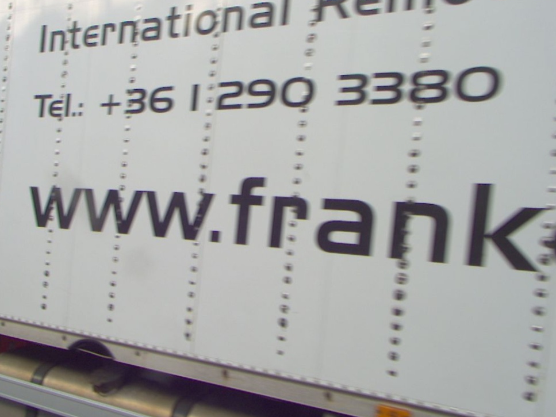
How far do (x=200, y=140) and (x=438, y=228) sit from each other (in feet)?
3.13

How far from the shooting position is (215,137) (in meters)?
2.25

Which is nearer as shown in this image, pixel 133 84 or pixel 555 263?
pixel 555 263

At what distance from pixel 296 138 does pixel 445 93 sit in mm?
511

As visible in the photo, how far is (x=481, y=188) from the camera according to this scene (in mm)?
1902

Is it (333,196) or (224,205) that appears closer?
(333,196)

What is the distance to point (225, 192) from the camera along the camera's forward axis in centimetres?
223

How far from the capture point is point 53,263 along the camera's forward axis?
2509 millimetres

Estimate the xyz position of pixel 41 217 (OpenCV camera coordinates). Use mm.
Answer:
(-1117, 34, 2580)

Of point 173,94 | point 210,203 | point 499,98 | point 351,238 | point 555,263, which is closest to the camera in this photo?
point 555,263

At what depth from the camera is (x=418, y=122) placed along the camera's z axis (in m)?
1.99

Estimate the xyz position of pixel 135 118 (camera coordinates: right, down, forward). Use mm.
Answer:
(-608, -368, 2414)

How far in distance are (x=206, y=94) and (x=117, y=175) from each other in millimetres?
534

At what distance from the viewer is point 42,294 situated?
8.25ft

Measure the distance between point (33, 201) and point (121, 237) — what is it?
1.89 ft

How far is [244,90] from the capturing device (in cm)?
222

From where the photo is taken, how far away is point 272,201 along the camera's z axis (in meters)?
2.15

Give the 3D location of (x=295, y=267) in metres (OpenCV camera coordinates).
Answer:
(0.06, 0.21, 2.07)

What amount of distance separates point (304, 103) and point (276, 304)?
2.31 feet

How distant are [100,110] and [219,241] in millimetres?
841

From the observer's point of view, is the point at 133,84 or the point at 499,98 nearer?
the point at 499,98

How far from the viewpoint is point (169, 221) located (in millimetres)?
2230

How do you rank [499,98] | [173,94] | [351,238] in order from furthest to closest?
[173,94] → [351,238] → [499,98]
